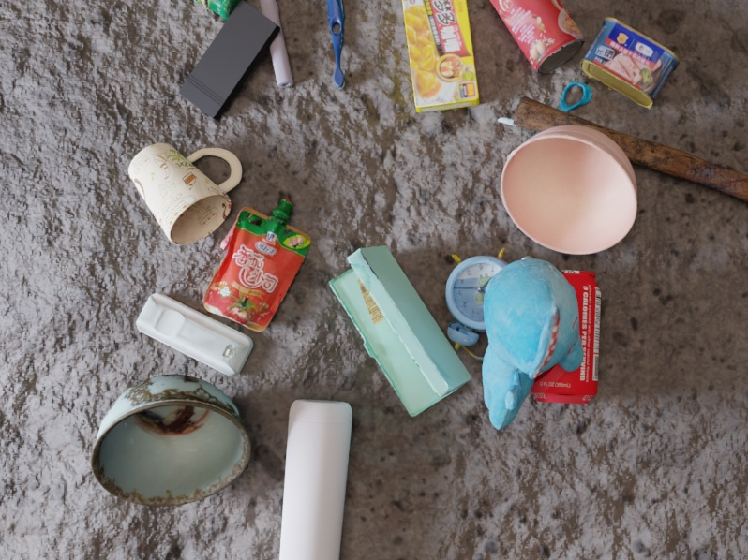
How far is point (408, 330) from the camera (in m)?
0.93
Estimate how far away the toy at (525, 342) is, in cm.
86.8
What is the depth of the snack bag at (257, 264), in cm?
98.8
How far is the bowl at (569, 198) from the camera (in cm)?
94.6
